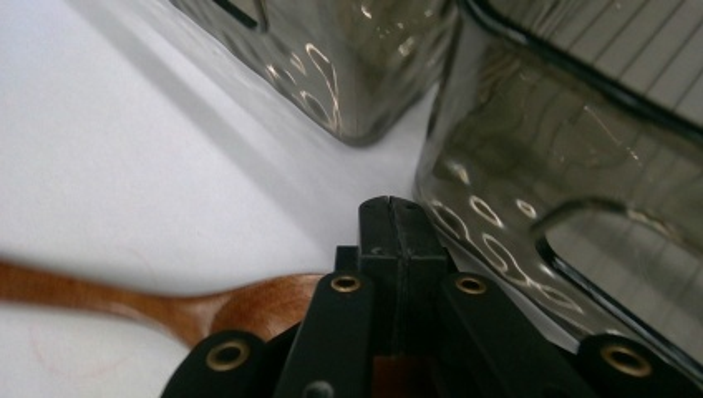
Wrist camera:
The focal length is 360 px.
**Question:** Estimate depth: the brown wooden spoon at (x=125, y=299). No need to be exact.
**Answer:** That's 109 mm.

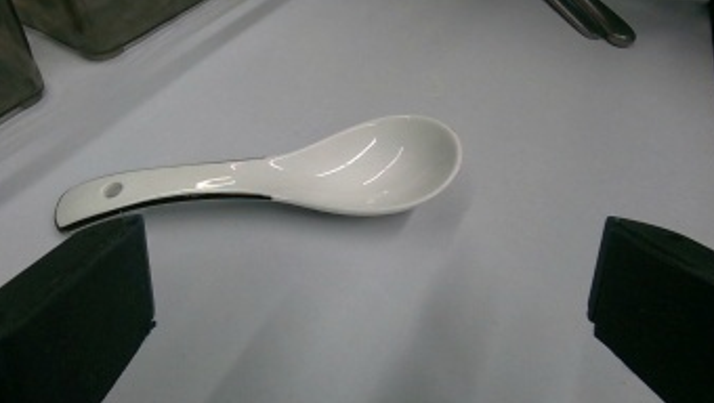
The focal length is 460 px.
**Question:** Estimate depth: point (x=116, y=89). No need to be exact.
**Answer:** That's 185 mm.

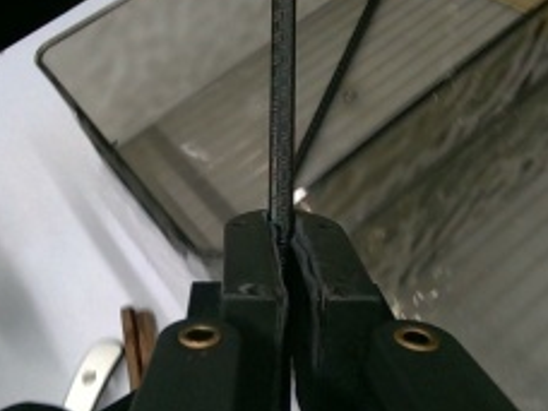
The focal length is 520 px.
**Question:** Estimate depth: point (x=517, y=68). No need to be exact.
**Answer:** That's 220 mm.

